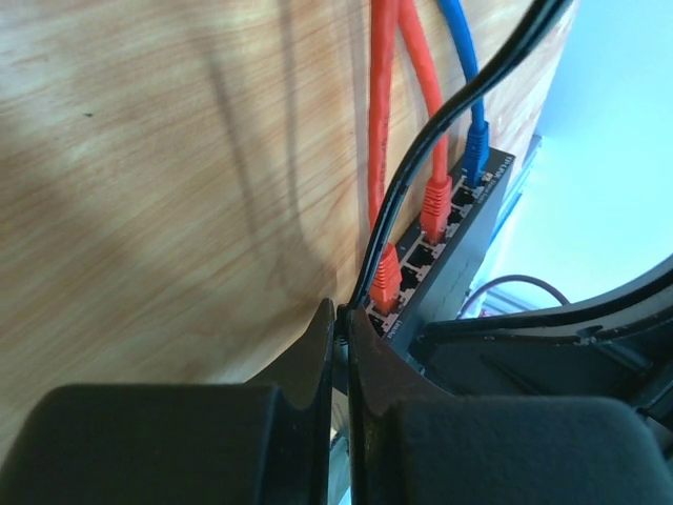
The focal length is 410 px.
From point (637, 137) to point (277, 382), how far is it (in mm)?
516

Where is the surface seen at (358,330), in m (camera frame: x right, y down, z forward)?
(0.004, 0.021, 0.114)

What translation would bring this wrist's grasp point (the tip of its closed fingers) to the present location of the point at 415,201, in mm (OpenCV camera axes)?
(35, -46, 45)

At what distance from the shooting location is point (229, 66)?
0.242 feet

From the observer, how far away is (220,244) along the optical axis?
0.302 ft

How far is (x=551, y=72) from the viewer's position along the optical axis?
0.353 meters

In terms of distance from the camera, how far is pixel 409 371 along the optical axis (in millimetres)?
87

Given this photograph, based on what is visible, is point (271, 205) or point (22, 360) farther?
point (271, 205)

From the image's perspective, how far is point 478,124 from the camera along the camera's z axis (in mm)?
183

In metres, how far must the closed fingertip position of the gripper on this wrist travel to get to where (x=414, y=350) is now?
0.066

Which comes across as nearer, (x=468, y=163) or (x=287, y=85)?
(x=287, y=85)

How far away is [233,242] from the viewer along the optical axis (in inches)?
3.77

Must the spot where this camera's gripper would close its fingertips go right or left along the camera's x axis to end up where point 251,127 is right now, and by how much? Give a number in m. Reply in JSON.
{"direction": "left", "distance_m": 0.018}

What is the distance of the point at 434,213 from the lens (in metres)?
0.177

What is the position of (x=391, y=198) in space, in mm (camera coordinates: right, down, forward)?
(13, -15, 108)

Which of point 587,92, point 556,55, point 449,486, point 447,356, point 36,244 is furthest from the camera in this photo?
point 587,92

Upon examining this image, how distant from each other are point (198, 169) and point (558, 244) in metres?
0.620

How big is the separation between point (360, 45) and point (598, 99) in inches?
17.24

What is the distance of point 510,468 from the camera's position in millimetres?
30

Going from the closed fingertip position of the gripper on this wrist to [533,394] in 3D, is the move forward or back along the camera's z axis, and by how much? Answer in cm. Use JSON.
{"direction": "forward", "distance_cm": 1.9}

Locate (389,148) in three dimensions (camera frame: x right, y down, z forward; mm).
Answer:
(16, -38, 146)

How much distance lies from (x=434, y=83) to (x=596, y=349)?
111mm

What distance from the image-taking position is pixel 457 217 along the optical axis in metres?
0.201

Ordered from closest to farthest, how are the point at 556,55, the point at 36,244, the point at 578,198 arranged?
the point at 36,244, the point at 556,55, the point at 578,198

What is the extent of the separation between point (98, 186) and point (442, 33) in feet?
0.414

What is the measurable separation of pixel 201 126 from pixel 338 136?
0.047 metres

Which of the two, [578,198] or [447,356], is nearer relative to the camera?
[447,356]
